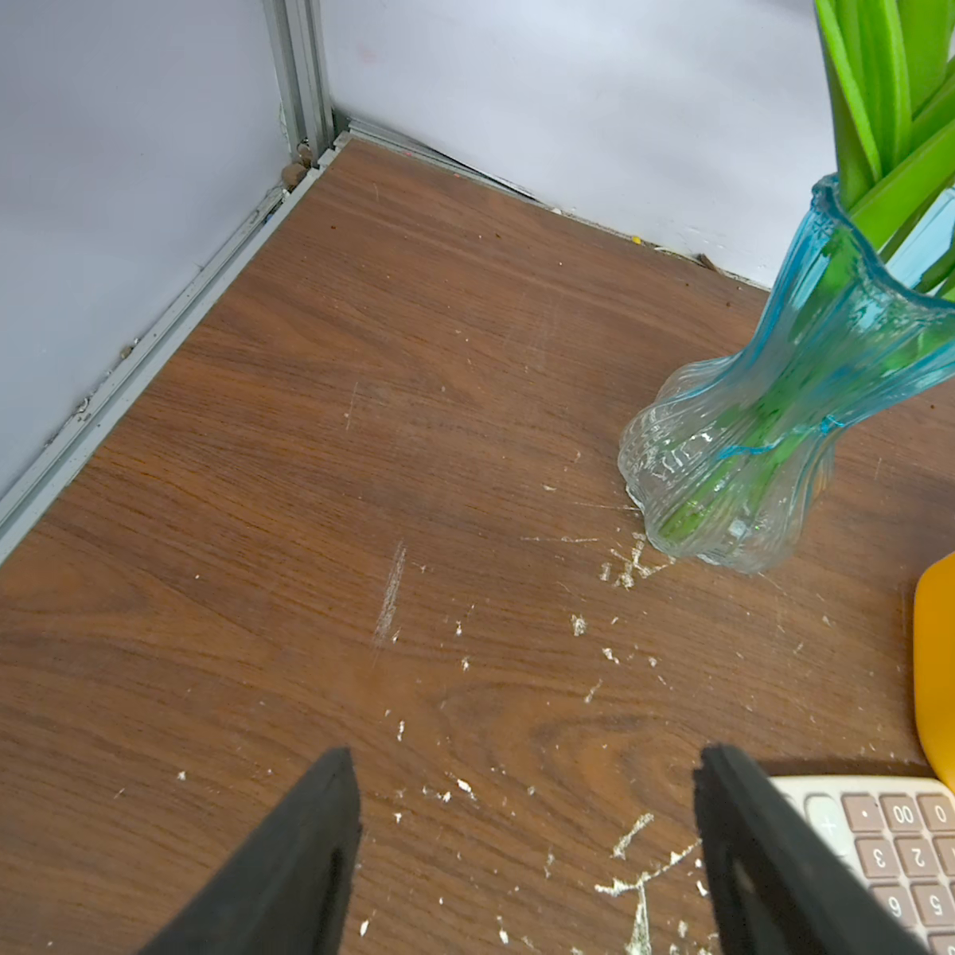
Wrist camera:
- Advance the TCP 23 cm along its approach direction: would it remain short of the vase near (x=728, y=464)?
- No
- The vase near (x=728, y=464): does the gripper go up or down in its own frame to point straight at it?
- Down
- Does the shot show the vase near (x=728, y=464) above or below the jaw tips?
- Above
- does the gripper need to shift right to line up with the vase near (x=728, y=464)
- Yes
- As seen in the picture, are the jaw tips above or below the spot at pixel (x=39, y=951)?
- Above
